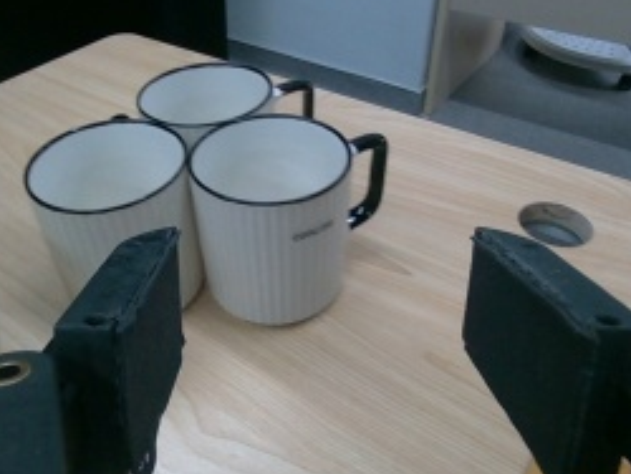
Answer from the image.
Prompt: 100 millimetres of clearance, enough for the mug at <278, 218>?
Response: Yep

